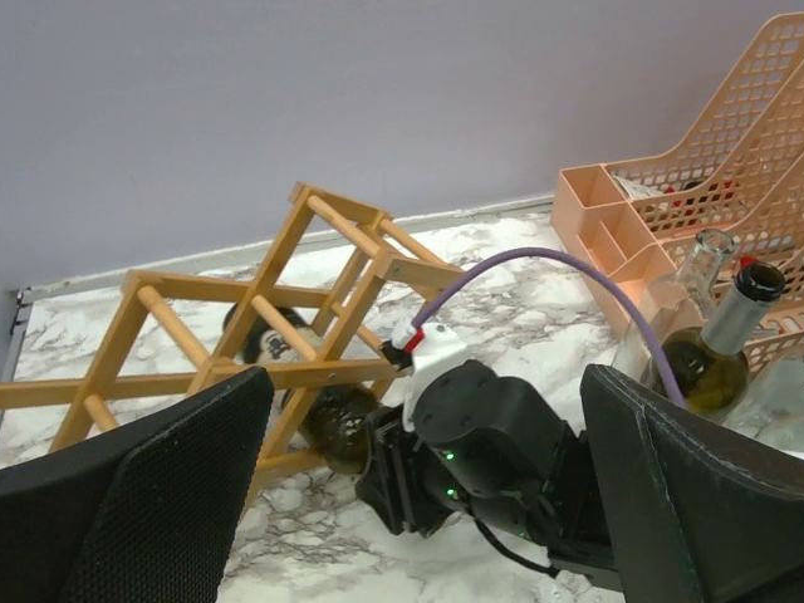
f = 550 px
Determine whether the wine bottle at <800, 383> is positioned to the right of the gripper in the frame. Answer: Yes.
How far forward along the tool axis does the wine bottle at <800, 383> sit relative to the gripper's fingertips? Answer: I'd say 16.5 cm.
